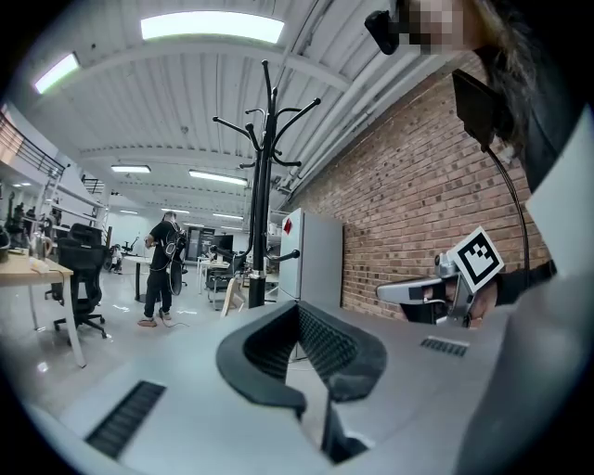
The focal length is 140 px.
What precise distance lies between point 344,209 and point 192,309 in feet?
9.646

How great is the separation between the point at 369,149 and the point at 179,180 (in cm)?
446.8

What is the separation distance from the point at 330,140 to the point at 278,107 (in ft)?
2.740

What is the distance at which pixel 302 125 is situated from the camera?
1.759 meters

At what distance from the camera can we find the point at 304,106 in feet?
4.697

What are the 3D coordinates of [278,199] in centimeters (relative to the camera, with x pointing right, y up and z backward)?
(-49.9, 101.6, -382.0)

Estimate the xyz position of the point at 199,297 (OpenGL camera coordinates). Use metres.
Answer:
(-2.182, -1.372, -2.614)

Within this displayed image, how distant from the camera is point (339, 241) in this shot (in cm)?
148.6

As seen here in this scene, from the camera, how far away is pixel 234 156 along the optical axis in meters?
2.374

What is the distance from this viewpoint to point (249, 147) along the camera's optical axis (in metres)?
2.208

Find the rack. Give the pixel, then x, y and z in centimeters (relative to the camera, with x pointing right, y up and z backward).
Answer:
[262, 186], at (-10.6, 15.4, -40.8)

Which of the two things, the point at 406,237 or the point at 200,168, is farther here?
the point at 200,168

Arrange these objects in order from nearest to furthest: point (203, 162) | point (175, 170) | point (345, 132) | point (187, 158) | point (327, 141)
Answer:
1. point (345, 132)
2. point (327, 141)
3. point (187, 158)
4. point (203, 162)
5. point (175, 170)

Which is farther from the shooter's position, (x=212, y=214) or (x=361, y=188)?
(x=212, y=214)

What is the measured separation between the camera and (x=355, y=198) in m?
1.478

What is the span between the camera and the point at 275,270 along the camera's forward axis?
12.401 ft

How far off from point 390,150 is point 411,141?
0.226m

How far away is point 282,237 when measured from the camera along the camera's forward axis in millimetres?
1702
